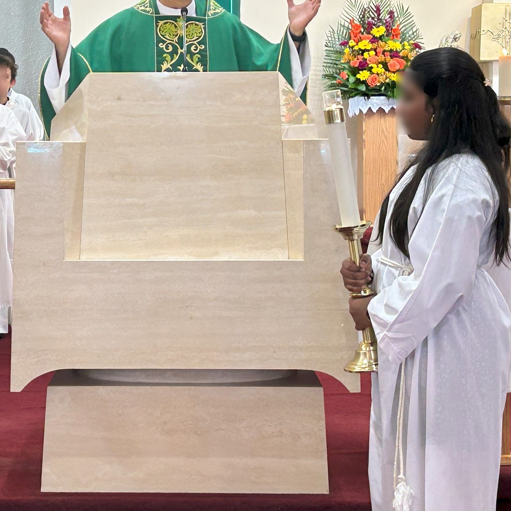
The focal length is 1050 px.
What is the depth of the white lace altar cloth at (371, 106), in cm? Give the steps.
Endpoints: (347, 107), (396, 101)
Physical size ≈ 34.3 cm
Size in the image = sqrt((396 - 347)^2 + (107 - 101)^2) = 49 px
Distance from the camera = focal length * physical size / size in the image = 1050 * 34.3 / 49 = 735.0 cm
